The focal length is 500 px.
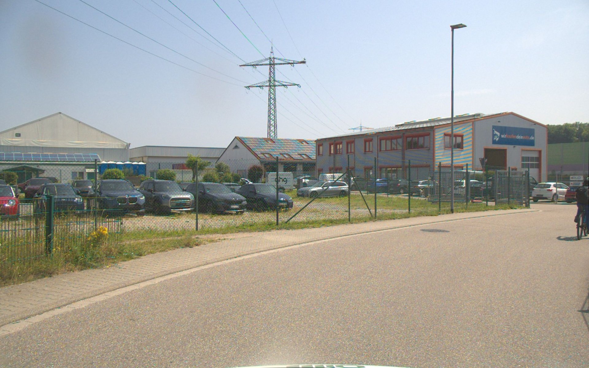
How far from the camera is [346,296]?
6569mm

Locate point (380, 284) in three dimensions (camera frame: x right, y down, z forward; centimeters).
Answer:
(120, 146, 734)

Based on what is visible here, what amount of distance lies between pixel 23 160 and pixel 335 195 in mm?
43155

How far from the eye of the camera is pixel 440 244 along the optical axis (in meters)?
11.7

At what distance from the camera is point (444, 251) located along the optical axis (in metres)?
10.7

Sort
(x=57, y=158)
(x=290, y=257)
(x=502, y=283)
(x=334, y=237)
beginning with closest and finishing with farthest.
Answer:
(x=502, y=283) < (x=290, y=257) < (x=334, y=237) < (x=57, y=158)

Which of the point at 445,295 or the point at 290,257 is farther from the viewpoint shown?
the point at 290,257

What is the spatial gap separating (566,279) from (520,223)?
993 cm

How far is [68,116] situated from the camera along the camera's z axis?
252 feet

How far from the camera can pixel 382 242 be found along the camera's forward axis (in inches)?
468

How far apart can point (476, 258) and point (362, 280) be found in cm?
351

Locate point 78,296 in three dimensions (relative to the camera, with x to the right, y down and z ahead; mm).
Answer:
(-2713, 1352, 6089)

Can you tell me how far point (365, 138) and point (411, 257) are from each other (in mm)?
52777

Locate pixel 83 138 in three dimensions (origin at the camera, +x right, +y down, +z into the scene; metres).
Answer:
(-33.88, -6.44, 77.80)

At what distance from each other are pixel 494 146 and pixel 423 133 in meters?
10.1

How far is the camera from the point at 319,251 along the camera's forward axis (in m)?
10.3

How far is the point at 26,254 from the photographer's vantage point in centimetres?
748

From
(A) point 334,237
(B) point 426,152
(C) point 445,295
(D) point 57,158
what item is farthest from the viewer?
(D) point 57,158

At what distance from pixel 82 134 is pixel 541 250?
77.8 metres

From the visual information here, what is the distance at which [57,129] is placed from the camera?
7582 cm

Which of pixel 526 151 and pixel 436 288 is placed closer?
pixel 436 288

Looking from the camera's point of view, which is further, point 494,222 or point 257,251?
point 494,222

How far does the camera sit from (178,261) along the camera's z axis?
28.0 ft
